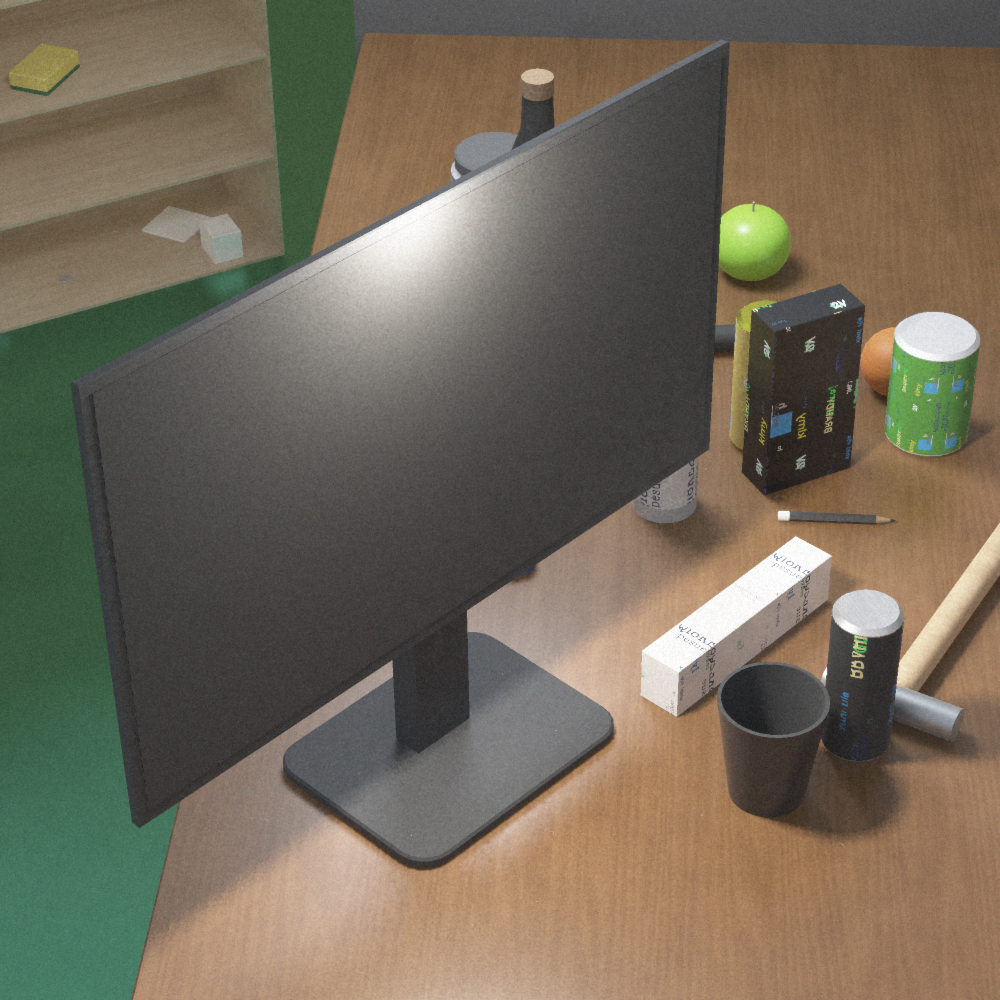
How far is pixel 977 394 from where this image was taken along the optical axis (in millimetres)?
2309

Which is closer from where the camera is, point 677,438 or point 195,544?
point 195,544

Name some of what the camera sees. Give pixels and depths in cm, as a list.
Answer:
- can (931, 384): 218.3 cm
- box (802, 388): 213.9 cm

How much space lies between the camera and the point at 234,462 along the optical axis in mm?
1607

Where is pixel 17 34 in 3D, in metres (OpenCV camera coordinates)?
(-0.752, -0.725, 3.936)

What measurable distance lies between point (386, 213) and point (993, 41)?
2.466 ft

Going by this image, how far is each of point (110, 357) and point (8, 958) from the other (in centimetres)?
121.7

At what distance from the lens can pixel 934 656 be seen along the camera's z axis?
1.995 m

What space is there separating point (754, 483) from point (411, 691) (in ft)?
1.478

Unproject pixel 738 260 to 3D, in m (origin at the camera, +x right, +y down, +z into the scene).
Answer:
(0.229, -0.230, 2.424)

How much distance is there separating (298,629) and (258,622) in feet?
0.143

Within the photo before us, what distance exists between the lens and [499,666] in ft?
6.582

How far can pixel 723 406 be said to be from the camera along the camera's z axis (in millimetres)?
2298

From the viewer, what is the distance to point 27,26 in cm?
394.1

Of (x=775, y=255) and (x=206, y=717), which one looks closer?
(x=206, y=717)

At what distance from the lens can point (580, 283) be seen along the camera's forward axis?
179.9 centimetres

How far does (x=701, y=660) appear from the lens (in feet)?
6.437

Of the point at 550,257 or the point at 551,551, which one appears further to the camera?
the point at 551,551
